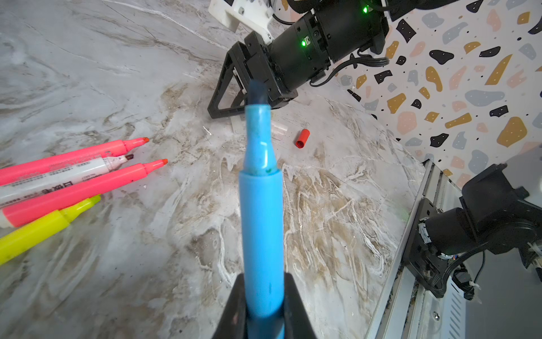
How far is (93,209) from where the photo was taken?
172 mm

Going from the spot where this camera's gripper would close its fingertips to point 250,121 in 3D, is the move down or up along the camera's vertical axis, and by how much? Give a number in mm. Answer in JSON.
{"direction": "up", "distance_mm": 67}

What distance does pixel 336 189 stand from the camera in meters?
0.322

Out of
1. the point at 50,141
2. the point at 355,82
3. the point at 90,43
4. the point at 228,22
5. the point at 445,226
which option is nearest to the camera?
the point at 50,141

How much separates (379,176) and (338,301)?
271 millimetres

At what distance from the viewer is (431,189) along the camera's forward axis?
1.550 feet

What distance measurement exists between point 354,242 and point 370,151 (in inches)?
9.58

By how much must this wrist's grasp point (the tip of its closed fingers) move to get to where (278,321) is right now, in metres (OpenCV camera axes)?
(0.004, -0.006, -0.030)

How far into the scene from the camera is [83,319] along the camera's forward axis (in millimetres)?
136

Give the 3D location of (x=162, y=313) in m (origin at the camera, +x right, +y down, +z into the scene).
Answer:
(-0.086, 0.103, 0.155)

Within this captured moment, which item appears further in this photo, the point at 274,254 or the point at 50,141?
the point at 50,141

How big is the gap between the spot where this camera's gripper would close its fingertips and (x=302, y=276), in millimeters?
144

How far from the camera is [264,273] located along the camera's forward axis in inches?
2.58

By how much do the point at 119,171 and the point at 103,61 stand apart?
0.588 ft

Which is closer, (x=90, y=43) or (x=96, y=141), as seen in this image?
(x=96, y=141)

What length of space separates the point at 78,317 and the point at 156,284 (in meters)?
0.049

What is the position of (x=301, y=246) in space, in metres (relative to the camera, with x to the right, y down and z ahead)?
(0.043, 0.080, 0.240)

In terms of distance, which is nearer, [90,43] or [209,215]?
[209,215]

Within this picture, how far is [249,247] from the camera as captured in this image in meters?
0.064

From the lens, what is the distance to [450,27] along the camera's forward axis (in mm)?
452

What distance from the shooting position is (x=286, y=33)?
20.8 cm

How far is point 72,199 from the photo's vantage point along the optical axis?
0.526 ft

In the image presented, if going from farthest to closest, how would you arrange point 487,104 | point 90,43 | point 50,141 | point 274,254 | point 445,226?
point 487,104 → point 445,226 → point 90,43 → point 50,141 → point 274,254

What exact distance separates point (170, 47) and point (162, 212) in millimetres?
290

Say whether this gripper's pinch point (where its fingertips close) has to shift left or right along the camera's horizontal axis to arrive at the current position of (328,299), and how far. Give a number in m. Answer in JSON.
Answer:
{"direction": "right", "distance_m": 0.070}

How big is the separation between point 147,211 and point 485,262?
2.042 feet

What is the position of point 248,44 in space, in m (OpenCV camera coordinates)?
(-0.019, -0.128, 0.196)
